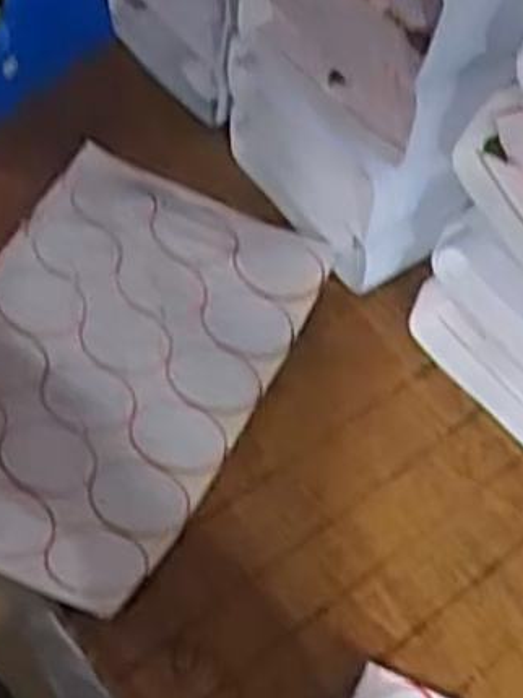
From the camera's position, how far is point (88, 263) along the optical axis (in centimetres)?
83.0

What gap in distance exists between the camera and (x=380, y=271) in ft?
2.655

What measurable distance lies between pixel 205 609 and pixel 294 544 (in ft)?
0.243

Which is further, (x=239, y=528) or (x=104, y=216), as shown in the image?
(x=104, y=216)

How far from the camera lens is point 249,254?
84.1cm

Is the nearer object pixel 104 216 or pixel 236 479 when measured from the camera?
pixel 236 479

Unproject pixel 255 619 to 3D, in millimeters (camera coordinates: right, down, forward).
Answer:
(-4, 177, 719)

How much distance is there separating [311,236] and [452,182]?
0.140 metres

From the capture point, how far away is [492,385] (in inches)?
30.40

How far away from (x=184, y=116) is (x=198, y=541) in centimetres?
34.9

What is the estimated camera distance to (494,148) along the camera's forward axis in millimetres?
692

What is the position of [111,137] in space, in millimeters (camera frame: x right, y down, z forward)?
(-124, -175, 929)

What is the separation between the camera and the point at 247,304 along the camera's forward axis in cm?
81.8

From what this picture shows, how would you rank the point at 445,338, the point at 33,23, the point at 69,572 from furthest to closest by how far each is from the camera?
1. the point at 33,23
2. the point at 445,338
3. the point at 69,572

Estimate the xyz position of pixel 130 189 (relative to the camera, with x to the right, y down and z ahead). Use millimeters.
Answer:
(-99, -122, 853)

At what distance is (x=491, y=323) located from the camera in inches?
29.22

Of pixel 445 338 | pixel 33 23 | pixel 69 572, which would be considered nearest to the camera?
pixel 69 572

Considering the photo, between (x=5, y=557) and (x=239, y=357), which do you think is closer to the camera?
(x=5, y=557)

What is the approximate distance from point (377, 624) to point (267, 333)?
0.223m

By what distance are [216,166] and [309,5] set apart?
20.3cm

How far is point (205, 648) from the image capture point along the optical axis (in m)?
0.707

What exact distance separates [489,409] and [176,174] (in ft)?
1.086

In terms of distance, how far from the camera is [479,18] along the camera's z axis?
66.0 centimetres
